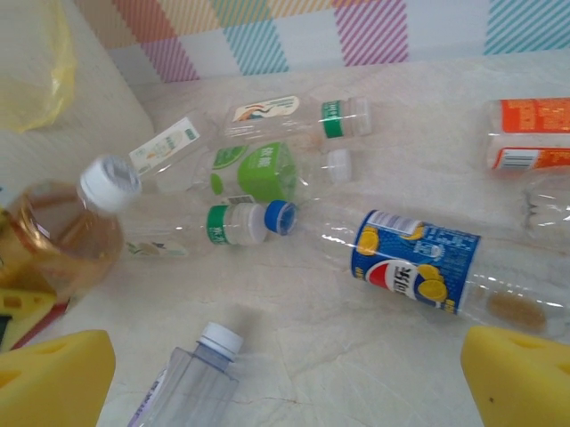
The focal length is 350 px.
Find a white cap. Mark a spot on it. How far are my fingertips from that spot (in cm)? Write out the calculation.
Where the fingertips would meet: pixel (286, 346), depth ≈ 9.3 cm
White cap: pixel (109, 182), depth ≈ 19.6 cm
Forward = object depth − fingertip depth = 19.6 − 9.3 = 10.3 cm
Right of the fingertips ≈ -9.8 cm
Down from the fingertips ≈ -5.3 cm
Total distance = √(forward² + right² + down²) = √(10.3² + (-9.8)² + (-5.3)²) = 15.2 cm
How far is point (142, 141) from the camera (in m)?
0.523
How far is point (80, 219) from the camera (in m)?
0.204
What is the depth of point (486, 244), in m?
0.224
